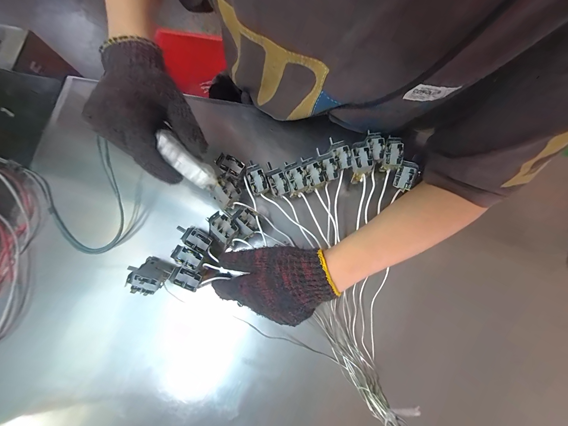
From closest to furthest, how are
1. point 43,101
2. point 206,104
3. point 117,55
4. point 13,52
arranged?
point 117,55 → point 206,104 → point 43,101 → point 13,52

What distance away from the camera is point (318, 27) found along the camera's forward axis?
21.0 centimetres

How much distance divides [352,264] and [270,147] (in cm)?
26.2

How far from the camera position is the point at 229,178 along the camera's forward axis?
12.97 inches

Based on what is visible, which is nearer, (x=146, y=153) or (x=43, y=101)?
(x=146, y=153)

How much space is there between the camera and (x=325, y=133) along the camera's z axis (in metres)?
0.402

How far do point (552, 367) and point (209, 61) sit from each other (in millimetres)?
1886

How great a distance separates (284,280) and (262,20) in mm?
266

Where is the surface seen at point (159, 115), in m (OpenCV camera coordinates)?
(-0.128, -0.100, 0.246)

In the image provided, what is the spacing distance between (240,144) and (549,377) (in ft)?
5.034

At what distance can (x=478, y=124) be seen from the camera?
265mm

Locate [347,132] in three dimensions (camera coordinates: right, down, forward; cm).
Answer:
(10.3, -13.0, 38.9)

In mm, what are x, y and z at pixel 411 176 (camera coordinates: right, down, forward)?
(172, -49, 323)

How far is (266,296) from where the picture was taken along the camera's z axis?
278mm

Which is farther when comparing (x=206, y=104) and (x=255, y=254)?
(x=206, y=104)

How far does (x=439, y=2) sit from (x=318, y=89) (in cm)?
12.3

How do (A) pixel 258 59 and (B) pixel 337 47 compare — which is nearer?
(B) pixel 337 47

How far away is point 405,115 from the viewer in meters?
0.284

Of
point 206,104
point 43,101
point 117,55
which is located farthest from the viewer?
point 43,101

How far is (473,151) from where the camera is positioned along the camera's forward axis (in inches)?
10.65

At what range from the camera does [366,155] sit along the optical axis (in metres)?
0.314

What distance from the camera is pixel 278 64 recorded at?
276 millimetres

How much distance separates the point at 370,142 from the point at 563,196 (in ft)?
1.267
